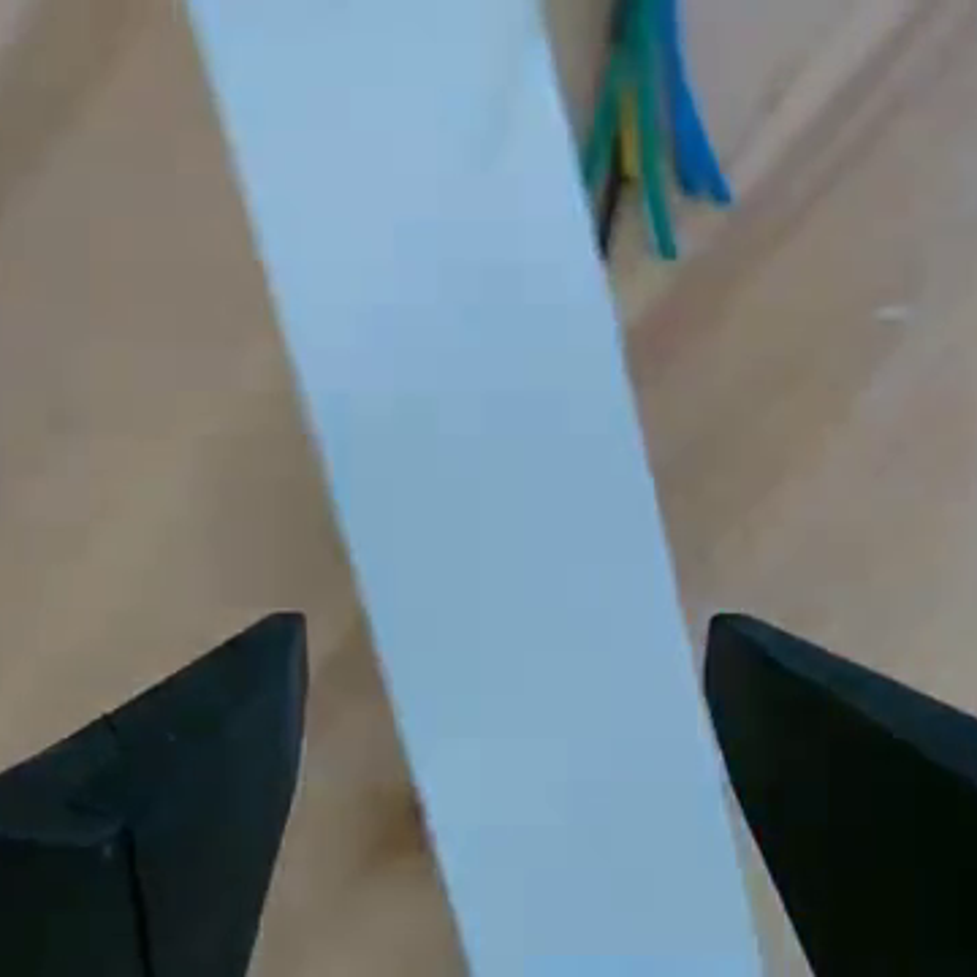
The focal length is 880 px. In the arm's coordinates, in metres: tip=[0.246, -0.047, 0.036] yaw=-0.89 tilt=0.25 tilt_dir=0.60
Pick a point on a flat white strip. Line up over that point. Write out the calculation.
Flat white strip: at (473, 489)
Spot straight below the gripper: (458, 585)
Error right in the image ≈ 0.003 m
Error up in the image ≈ 0.016 m
Image right, in the arm's axes = (cos(yaw), sin(yaw)) = (cos(-0.89), sin(-0.89)) = (0.629, -0.777)
Image up, in the arm's axes = (-sin(yaw), cos(yaw)) = (0.777, 0.629)
Move = error right × image right + error up × image up = 0.003 × (0.629, -0.777) + 0.016 × (0.777, 0.629) = (0.014, 0.008) m
Target = tip + move = (0.246, -0.047) + (0.014, 0.008) = (0.260, -0.039) m
Length of the move = √(0.014² + 0.008²) = 0.016 m
Already lined up (within 0.02 m)? 0.016 < 0.02, so yes
